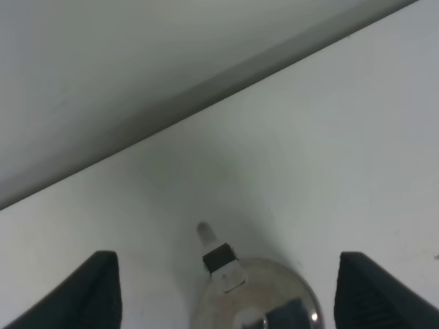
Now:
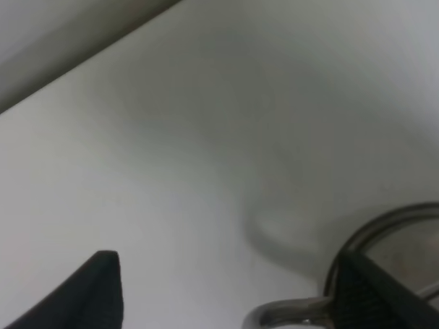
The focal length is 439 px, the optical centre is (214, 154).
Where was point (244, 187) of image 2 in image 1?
[157, 254]
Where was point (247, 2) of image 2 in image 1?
[167, 150]
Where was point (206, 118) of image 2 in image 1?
[137, 212]
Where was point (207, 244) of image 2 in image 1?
[130, 290]
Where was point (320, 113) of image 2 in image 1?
[203, 211]
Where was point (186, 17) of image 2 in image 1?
[132, 155]
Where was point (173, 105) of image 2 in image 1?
[118, 204]
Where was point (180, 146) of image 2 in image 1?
[120, 228]
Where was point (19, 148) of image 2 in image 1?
[12, 229]
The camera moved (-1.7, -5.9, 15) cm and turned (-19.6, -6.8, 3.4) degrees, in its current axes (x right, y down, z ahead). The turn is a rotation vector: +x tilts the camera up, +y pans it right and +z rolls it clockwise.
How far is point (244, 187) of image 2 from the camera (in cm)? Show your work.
In image 1: (157, 254)
Lens distortion: small
With the camera's turn undone = (157, 254) rotated by (19.6, 6.8, -3.4) degrees = (212, 103)
Disparity in y = 103 - 187 = -84 px
Pixels from centre = 103 - 154 = -51 px
Depth = (focal length · move down - pixels from centre · move ahead) / disparity = (439 · (-5.9) - (-51) · 15) / (-84) = (-2590.1 - (-765)) / (-84) = -1825.1 / (-84) = 21.7 cm
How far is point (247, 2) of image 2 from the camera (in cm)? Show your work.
In image 1: (167, 150)
Lens distortion: small
With the camera's turn undone = (167, 150) rotated by (19.6, 6.8, -3.4) degrees = (214, -5)
Disparity in x = 214 - 247 = -33 px
Pixels from centre = 214 - 214 = 0 px
Depth = (focal length · move right - pixels from centre · move ahead) / disparity = (439 · (-1.7) - 0 · 15) / (-33) = (-746.3 - 0) / (-33) = -746.3 / (-33) = 22.6 cm
